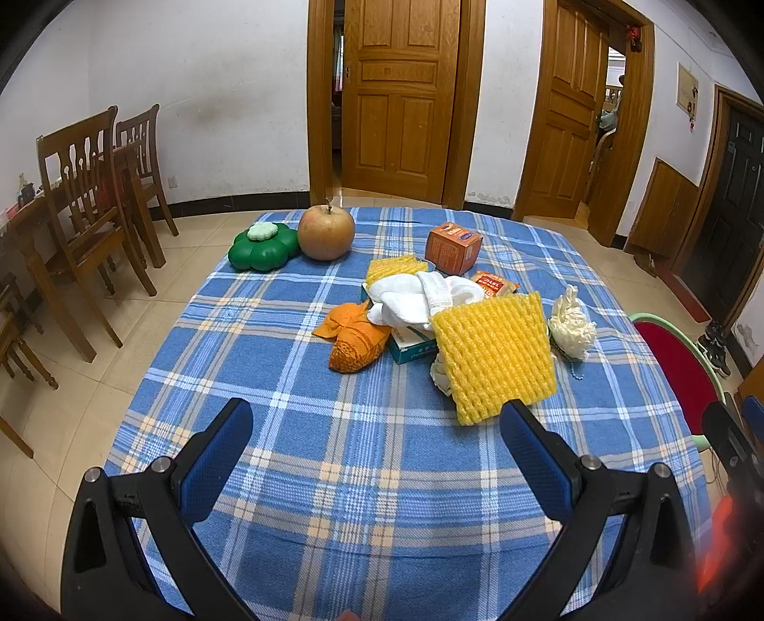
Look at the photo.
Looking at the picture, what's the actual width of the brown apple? around 6.4 cm
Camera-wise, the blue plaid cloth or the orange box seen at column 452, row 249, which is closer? the blue plaid cloth
